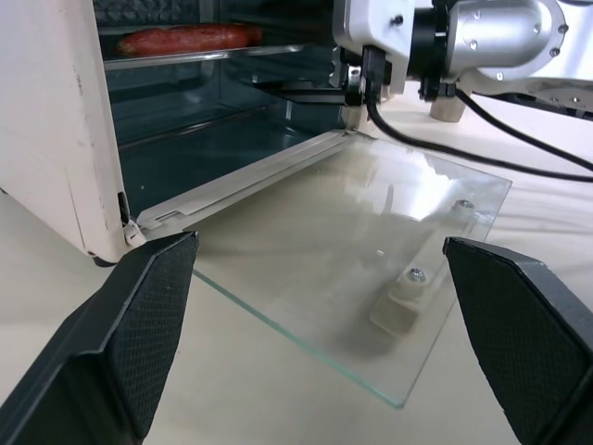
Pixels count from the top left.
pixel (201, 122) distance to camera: 37.2 cm
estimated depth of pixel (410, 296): 22.8 cm
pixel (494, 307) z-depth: 7.8 cm
